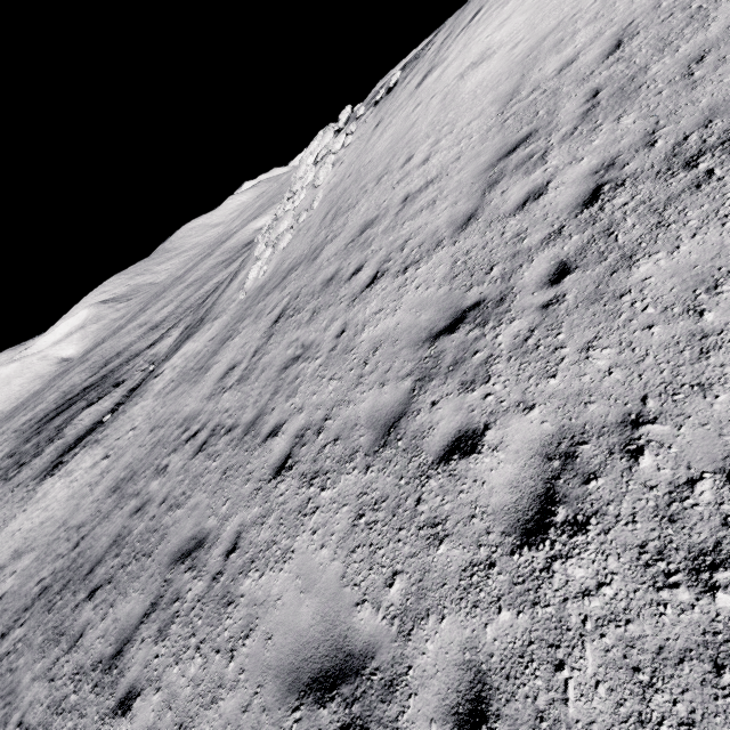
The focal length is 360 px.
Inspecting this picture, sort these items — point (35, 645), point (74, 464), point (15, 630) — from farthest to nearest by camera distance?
point (74, 464)
point (15, 630)
point (35, 645)

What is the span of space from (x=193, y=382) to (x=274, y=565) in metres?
10.5

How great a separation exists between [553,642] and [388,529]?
1.73 metres

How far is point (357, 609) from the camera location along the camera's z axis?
3.52 m

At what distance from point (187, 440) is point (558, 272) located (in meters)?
9.74

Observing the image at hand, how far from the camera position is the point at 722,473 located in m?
2.34

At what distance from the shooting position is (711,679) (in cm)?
190

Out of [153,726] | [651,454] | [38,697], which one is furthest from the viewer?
[38,697]

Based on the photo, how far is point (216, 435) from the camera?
29.1 ft

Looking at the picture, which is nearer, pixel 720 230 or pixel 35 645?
pixel 720 230

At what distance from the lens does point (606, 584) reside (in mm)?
2400

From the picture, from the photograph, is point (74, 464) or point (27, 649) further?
point (74, 464)

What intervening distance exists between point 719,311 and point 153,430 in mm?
15260

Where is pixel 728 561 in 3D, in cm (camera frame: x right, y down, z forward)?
(209, 113, 210)

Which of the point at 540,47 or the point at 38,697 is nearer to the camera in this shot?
the point at 38,697

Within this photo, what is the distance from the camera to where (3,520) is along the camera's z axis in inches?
813

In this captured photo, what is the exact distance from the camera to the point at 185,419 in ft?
37.9

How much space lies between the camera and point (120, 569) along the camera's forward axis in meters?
7.88

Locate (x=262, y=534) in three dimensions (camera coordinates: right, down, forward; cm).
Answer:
(-146, 243, 523)

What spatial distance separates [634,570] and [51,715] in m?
9.18

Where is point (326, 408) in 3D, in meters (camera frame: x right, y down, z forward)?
(-0.64, 0.73, 6.07)

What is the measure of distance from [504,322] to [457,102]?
864cm

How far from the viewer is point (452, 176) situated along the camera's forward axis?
26.2ft
